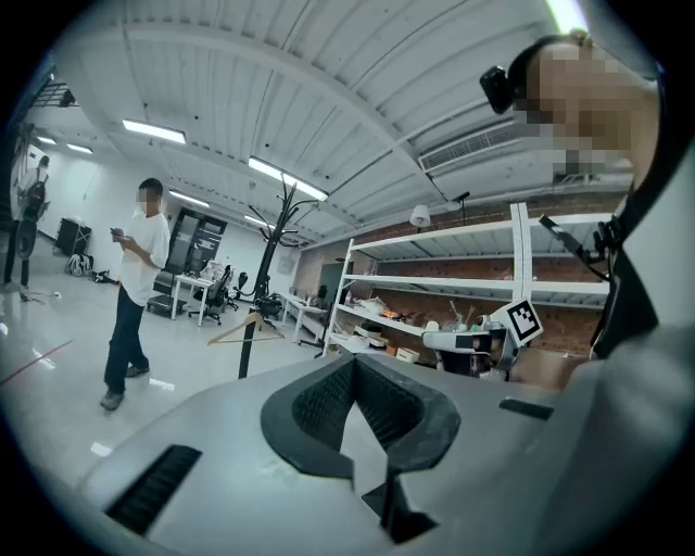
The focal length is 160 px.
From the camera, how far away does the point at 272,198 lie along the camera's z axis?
3391mm

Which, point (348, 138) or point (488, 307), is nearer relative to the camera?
point (488, 307)

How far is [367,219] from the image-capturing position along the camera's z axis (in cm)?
353.6

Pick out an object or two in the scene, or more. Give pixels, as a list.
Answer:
- hanger (247, 325)

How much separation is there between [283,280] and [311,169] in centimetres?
424.4

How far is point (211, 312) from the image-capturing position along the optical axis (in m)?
2.783

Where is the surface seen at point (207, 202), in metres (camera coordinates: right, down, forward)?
(-3.565, -1.822, 3.157)

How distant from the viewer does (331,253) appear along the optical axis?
4.275 m

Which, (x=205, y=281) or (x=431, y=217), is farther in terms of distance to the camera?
(x=205, y=281)

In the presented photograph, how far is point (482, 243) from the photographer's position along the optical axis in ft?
4.005

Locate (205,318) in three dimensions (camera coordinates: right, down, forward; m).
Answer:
(-2.920, 0.896, 2.634)

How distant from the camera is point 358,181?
7.747 ft

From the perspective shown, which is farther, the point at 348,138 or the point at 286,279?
the point at 286,279

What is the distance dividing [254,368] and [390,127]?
3.124 metres

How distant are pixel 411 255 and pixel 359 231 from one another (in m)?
1.590

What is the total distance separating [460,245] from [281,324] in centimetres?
424.7

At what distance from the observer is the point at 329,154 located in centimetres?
190.9

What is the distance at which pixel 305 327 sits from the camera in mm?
4345
